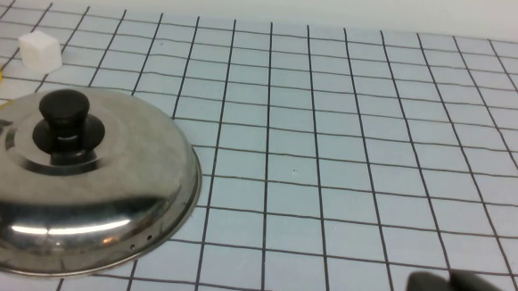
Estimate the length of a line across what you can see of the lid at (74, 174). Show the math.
Actual size ≈ 13.8 cm
Edge pixels: (74, 91), (74, 273)
Size in the image = 273 - 91 = 182 px
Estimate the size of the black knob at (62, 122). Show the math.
Actual size ≈ 5.7 cm
Edge pixels: (46, 94), (84, 160)
Size in the image = √((84 - 46)² + (160 - 94)²) = 76 px
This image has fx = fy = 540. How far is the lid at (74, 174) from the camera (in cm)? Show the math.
Distance = focal length × actual size / size in the image = 540 × 13.8 / 182 = 40.9 cm
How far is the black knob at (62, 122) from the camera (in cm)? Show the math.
Distance = focal length × actual size / size in the image = 540 × 5.7 / 76 = 40.5 cm
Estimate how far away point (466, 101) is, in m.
0.612
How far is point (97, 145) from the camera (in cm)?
42.2
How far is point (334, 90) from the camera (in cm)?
60.5
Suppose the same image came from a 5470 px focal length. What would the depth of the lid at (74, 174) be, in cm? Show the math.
Distance = focal length × actual size / size in the image = 5470 × 13.8 / 182 = 414.8 cm
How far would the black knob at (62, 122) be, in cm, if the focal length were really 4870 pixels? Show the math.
Distance = focal length × actual size / size in the image = 4870 × 5.7 / 76 = 365.2 cm
